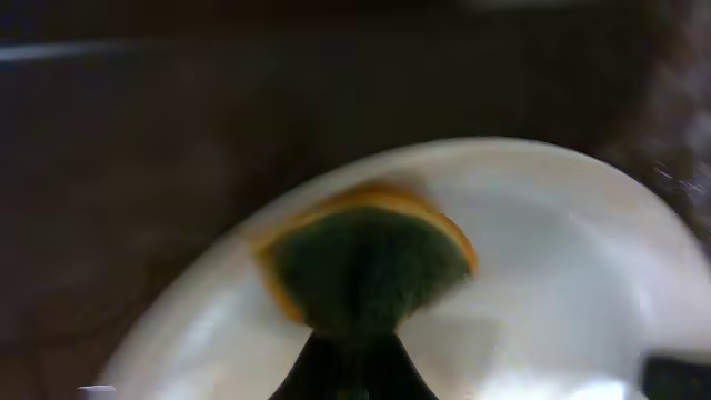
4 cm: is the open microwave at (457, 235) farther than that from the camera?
This photo doesn't show any open microwave.
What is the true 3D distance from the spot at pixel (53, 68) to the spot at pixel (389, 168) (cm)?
Straight line: 7.9 cm.
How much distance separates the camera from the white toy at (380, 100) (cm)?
No white toy in view, so I can't say.
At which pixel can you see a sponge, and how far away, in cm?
(367, 261), 9.4 cm
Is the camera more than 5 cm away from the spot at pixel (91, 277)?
yes
